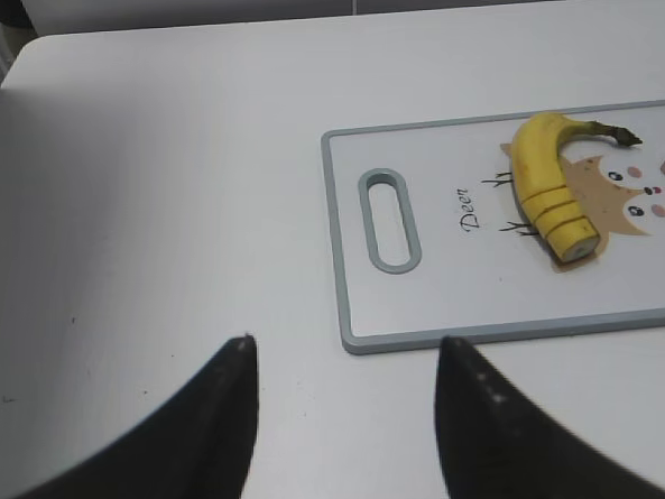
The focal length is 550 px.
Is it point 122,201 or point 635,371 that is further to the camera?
point 122,201

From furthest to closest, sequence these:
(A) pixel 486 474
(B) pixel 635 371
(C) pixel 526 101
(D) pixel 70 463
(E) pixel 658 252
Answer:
1. (C) pixel 526 101
2. (E) pixel 658 252
3. (B) pixel 635 371
4. (A) pixel 486 474
5. (D) pixel 70 463

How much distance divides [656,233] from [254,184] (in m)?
0.326

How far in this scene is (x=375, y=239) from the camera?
17.06 inches

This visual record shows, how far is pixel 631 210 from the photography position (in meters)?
0.438

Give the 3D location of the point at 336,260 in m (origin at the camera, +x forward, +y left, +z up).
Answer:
(0.424, -0.003, -0.009)

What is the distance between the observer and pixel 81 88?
0.586 metres

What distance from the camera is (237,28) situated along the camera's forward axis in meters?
0.647

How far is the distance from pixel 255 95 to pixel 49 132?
0.202m

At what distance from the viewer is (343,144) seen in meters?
0.503

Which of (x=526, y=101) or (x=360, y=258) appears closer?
(x=360, y=258)

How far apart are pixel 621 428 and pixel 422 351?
0.126 meters

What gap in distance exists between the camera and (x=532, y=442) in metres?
0.086

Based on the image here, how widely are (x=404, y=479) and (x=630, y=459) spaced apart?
0.271m

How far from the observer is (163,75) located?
594 millimetres

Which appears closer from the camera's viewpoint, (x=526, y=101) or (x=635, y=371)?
(x=635, y=371)

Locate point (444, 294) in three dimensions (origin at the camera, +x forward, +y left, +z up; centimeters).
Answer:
(39.9, -8.1, -3.2)

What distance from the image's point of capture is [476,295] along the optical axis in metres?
0.397

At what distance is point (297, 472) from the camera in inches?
13.04

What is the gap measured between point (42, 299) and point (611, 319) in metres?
0.410

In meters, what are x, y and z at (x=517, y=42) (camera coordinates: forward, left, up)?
(0.601, -0.203, 0.228)

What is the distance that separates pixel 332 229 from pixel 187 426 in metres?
0.358

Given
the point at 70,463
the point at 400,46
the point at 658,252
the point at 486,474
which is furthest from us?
the point at 400,46
